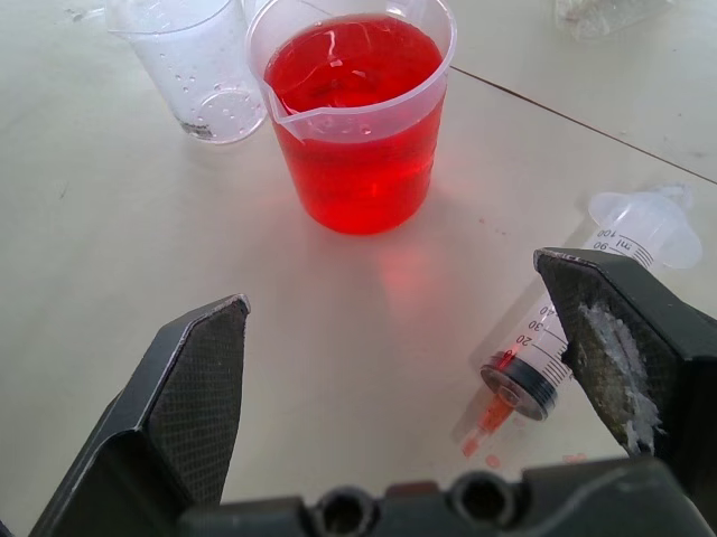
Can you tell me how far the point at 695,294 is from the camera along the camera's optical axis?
21.3 centimetres

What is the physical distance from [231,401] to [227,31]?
0.220 metres

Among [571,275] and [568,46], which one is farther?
[568,46]

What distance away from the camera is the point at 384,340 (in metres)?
0.217

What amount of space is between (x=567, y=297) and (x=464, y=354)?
130 mm

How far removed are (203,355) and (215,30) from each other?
21.4 cm

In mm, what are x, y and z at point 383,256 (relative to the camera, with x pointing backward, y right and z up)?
(-239, 16, 6)

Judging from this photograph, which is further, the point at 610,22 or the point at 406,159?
the point at 610,22

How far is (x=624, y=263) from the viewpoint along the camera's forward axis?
0.249 feet

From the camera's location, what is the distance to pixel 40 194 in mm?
270

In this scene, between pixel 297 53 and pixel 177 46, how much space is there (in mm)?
74

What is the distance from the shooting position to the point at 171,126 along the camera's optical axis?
0.961 feet

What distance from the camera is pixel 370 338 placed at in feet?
0.716

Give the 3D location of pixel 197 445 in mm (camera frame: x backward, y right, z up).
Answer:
(-69, -24, -28)

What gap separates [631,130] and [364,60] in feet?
0.578

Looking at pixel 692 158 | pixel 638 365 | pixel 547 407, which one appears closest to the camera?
pixel 638 365

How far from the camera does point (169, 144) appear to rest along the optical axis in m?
0.287

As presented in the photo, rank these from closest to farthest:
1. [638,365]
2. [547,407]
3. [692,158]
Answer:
[638,365], [547,407], [692,158]

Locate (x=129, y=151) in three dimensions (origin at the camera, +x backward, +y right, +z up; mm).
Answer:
(-285, -145, 76)

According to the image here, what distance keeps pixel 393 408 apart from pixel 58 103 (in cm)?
30.4

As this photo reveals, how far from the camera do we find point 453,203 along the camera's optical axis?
0.819 feet

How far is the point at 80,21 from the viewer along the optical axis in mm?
346

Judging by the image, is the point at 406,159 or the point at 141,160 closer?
the point at 406,159
